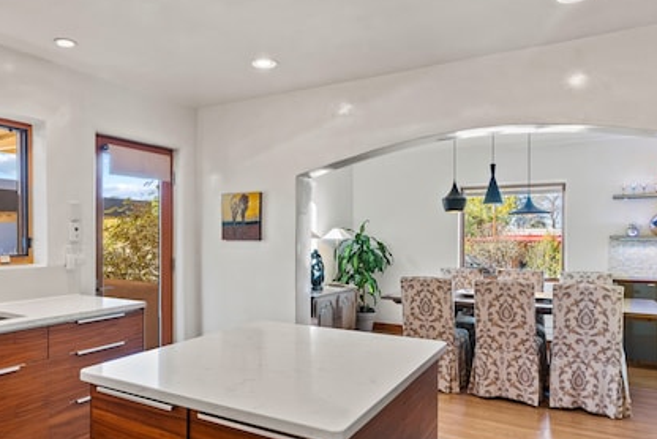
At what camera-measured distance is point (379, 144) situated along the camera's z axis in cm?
353

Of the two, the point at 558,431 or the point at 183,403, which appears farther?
the point at 558,431

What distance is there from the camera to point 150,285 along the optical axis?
3.87 m

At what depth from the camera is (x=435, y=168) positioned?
695 cm

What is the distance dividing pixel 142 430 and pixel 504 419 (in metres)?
3.16

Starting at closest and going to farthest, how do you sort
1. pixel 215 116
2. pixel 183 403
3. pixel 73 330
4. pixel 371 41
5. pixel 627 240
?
1. pixel 183 403
2. pixel 73 330
3. pixel 371 41
4. pixel 215 116
5. pixel 627 240

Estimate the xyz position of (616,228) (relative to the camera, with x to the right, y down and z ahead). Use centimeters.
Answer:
(324, 11, 609)

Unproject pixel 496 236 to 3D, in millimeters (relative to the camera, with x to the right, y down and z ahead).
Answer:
(2147, 227, 6749)

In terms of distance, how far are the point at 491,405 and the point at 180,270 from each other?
2738 millimetres

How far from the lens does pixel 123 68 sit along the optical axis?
3218mm

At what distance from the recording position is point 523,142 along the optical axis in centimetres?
634

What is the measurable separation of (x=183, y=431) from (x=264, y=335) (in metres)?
0.80

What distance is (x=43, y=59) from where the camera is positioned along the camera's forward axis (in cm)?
296

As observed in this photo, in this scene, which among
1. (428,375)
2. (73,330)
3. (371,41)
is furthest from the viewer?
(371,41)

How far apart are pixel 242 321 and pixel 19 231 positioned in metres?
1.82

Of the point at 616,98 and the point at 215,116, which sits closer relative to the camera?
the point at 616,98

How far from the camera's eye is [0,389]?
2027 mm

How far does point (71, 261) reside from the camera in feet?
10.00

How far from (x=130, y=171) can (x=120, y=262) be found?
28.2 inches

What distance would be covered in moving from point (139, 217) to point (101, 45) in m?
1.42

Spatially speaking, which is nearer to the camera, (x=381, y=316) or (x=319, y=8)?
(x=319, y=8)

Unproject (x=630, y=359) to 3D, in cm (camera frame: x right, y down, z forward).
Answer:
(310, 146, 551)

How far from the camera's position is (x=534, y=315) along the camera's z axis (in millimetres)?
4066
